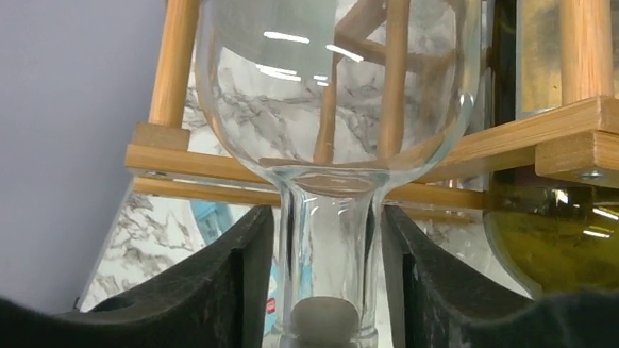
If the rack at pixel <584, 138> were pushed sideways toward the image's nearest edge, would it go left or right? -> right
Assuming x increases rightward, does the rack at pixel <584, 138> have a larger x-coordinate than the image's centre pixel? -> yes
